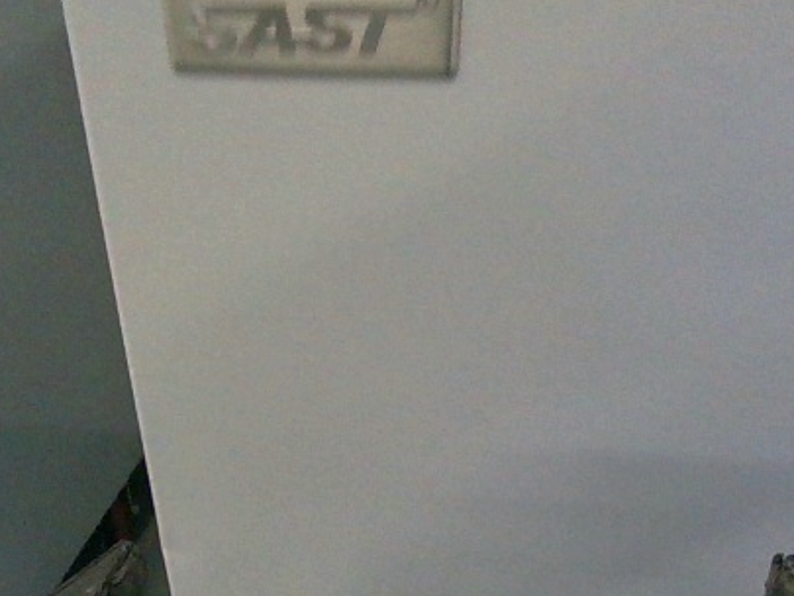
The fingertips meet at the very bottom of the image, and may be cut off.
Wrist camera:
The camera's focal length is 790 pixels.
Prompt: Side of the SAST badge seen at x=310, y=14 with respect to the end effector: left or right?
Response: Left

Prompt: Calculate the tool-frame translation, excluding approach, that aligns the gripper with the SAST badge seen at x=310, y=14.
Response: 2.6 centimetres to the left and 5.9 centimetres up

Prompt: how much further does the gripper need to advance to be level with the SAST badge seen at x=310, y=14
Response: 12.1 centimetres

